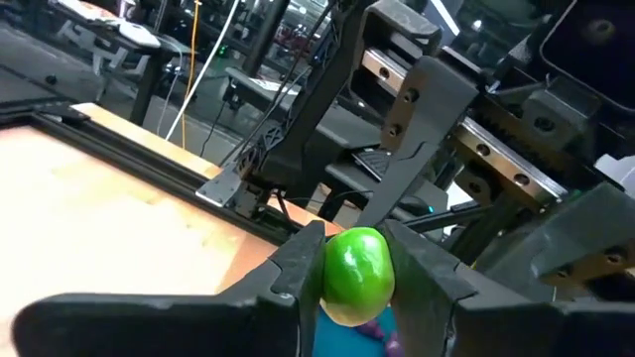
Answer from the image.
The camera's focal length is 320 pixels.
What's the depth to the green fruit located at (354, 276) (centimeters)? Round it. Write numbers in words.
Nine centimetres

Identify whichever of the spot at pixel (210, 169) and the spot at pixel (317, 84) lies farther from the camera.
The spot at pixel (210, 169)

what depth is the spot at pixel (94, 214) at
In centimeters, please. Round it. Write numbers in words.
Forty-one centimetres

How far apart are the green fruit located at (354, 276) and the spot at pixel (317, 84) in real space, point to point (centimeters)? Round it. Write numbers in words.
Thirty-eight centimetres

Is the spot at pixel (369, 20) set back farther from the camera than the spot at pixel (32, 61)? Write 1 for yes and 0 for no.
0

